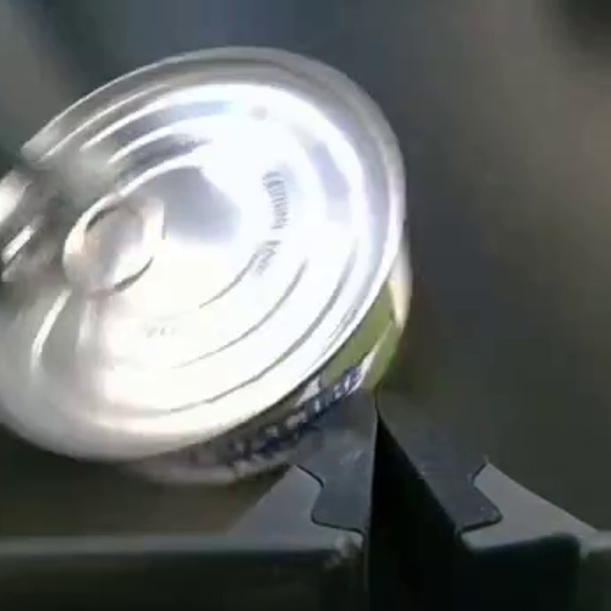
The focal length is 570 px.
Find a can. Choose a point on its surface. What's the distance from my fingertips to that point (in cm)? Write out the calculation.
Where the fingertips would meet: pixel (373, 416), depth: about 10.9 cm
Can: pixel (164, 349), depth: about 10.3 cm
Forward = object depth - fingertip depth = 10.3 - 10.9 = -0.6 cm
Right of the fingertips: about -3.8 cm
Down from the fingertips: about -1.3 cm
Total distance = sqrt(forward^2 + right^2 + down^2) = sqrt((-0.6)^2 + (-3.8)^2 + (-1.3)^2) = 4.1 cm
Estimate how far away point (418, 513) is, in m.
0.071
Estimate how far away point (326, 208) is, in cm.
10.6
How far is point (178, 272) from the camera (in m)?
0.108
